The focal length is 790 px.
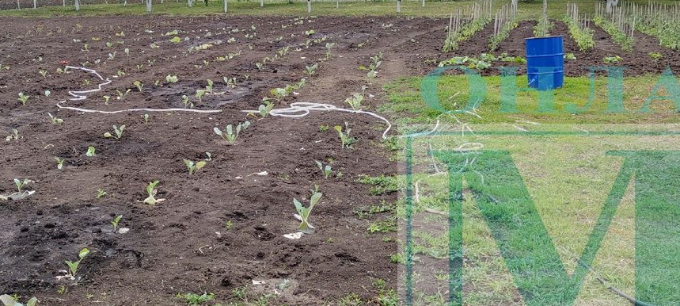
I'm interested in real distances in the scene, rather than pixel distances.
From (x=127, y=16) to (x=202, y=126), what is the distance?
81.5ft

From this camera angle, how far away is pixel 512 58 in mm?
14717

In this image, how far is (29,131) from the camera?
8310 millimetres

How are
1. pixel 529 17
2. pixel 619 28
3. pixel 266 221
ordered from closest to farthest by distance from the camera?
1. pixel 266 221
2. pixel 619 28
3. pixel 529 17

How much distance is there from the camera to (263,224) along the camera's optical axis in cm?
533

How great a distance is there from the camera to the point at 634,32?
74.1 ft

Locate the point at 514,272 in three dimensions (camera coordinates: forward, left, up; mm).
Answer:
(4510, -977, -672)

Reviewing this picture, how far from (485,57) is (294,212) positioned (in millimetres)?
9919

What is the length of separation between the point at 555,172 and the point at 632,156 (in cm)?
98

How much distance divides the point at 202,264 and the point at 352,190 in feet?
6.04

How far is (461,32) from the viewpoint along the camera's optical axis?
2055cm

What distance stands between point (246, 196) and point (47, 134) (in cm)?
331

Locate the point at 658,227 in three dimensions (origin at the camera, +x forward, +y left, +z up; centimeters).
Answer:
(529, -205, -49)

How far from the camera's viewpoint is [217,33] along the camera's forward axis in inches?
842

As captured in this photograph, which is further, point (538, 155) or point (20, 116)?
point (20, 116)

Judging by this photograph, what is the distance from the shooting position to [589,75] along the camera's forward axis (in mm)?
12745

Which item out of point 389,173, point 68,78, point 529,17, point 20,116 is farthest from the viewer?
point 529,17

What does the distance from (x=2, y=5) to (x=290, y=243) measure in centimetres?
4675

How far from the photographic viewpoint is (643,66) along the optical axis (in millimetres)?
14089

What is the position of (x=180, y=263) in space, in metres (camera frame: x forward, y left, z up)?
(4.63, 0.95, -0.66)

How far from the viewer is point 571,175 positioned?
6.56 metres

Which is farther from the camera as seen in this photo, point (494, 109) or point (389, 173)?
point (494, 109)

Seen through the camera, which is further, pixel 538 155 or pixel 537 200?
pixel 538 155
